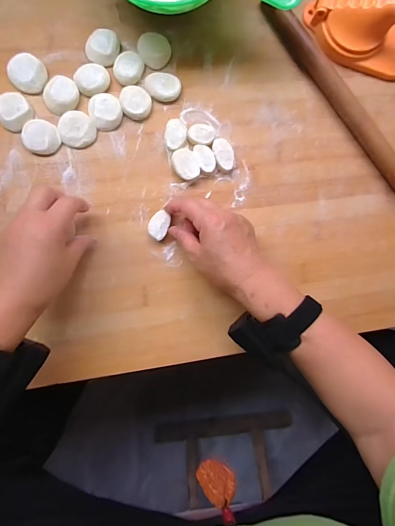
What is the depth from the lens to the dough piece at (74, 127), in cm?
38.6
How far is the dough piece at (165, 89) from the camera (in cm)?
40.0
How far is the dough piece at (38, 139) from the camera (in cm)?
38.0
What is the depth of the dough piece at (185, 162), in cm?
40.3
